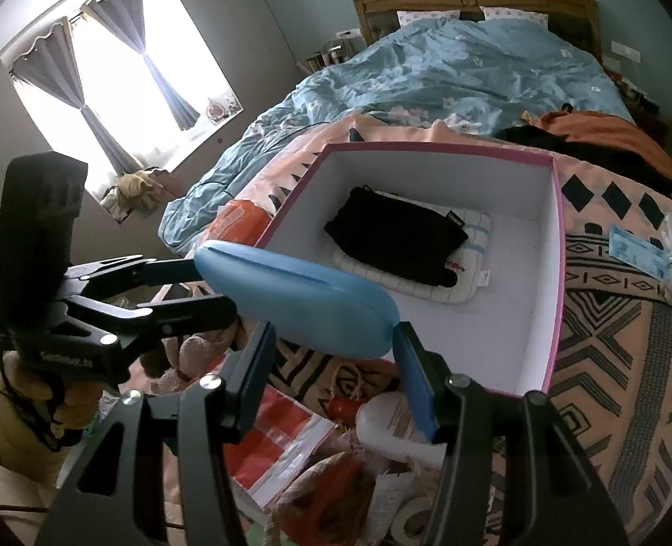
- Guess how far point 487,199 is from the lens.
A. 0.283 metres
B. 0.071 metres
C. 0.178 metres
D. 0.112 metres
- A
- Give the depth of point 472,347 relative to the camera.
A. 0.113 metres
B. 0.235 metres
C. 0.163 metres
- B
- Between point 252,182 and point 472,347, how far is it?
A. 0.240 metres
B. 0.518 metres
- B
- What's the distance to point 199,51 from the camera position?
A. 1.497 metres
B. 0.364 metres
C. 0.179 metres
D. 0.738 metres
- A
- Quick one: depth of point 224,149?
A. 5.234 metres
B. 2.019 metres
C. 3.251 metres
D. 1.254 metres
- B
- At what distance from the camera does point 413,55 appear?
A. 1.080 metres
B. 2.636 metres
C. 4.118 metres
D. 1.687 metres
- A
